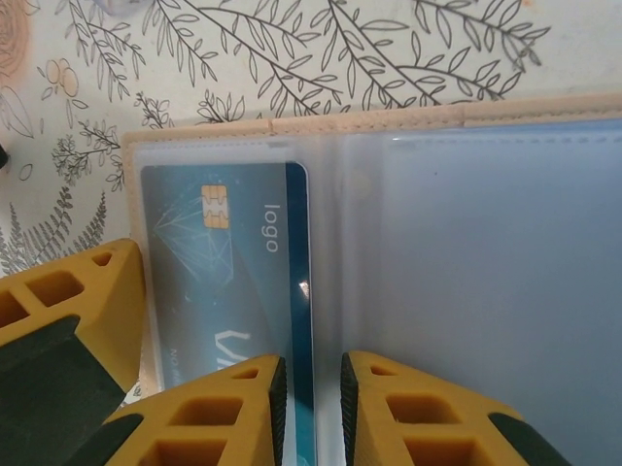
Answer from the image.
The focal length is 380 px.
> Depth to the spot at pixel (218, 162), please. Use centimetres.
That's 10.0 cm.
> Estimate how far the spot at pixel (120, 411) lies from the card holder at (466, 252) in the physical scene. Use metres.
About 0.068 m, straight-line.
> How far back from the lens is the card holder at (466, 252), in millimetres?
73 mm.
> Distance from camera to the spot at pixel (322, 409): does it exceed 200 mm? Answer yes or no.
no
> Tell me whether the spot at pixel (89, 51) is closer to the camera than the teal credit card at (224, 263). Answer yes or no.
no
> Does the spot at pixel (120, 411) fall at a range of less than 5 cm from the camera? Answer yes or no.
no
